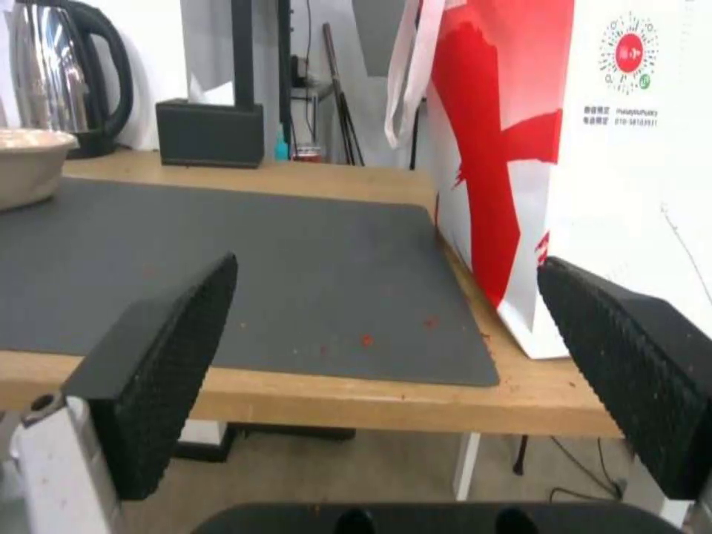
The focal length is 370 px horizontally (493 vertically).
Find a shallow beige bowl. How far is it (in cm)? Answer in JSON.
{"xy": [26, 167], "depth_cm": 48.6}
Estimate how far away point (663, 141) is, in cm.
28.1
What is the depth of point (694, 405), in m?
0.069
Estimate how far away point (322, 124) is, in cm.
261.7
